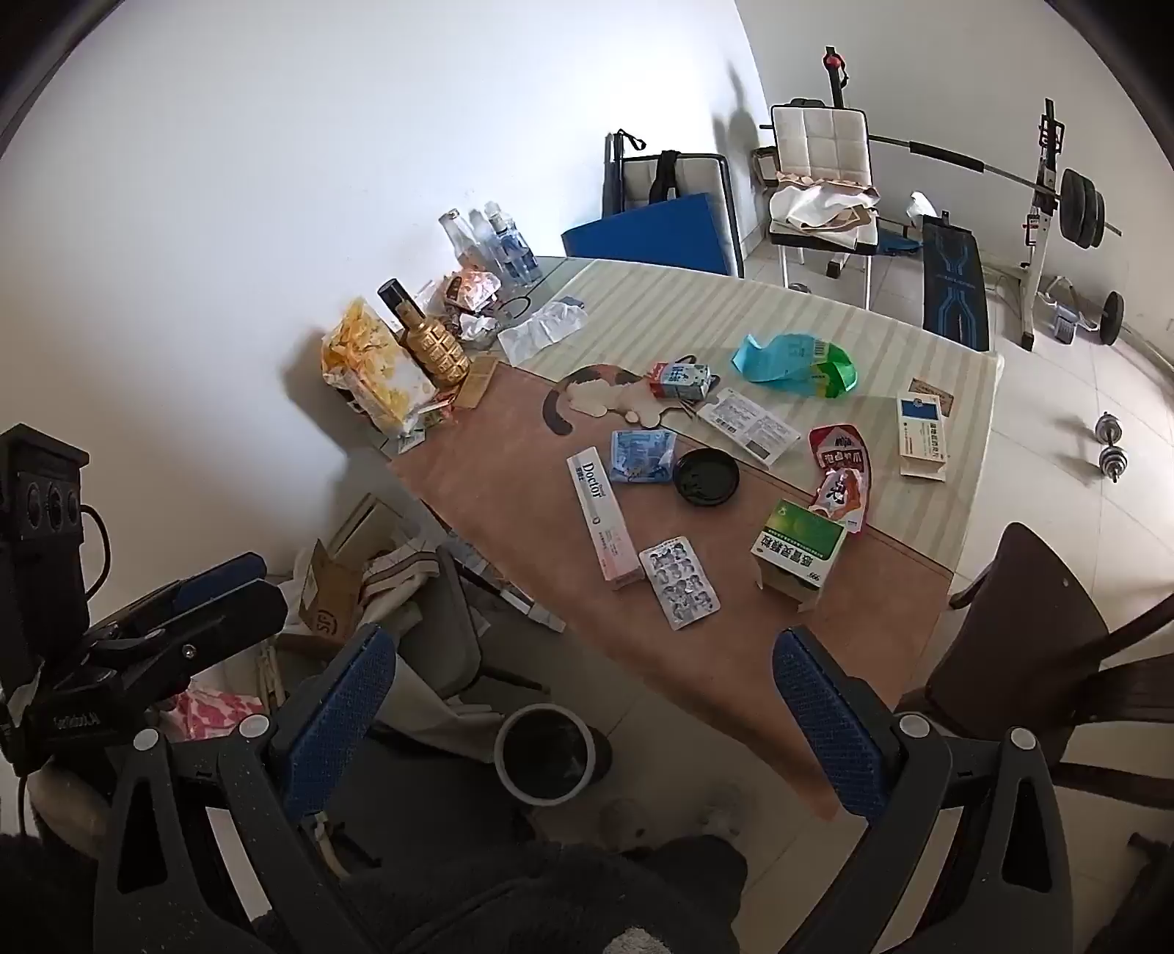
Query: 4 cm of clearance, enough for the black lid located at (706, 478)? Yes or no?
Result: No
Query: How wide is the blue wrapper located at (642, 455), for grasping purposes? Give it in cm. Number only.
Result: 8.8
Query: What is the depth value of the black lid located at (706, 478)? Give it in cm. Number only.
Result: 60.1
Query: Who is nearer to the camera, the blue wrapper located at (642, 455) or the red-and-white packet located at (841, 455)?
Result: red-and-white packet
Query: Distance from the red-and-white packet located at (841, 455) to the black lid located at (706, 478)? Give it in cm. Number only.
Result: 19.1
